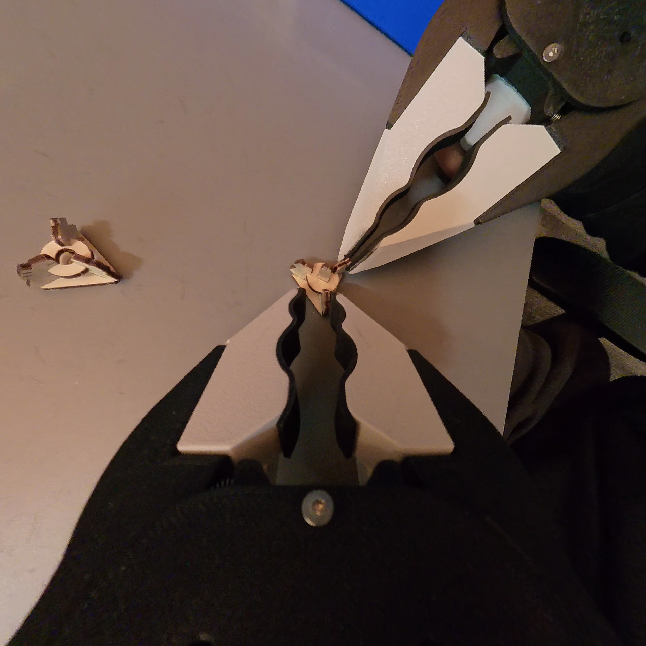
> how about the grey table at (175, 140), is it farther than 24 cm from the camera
No.
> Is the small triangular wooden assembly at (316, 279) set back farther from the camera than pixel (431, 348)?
No.
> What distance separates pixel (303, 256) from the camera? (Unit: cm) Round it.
16 cm.
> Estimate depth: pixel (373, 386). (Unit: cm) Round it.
8 cm.
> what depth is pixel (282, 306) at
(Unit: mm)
118 mm.
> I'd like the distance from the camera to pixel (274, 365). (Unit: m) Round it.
0.09 m.
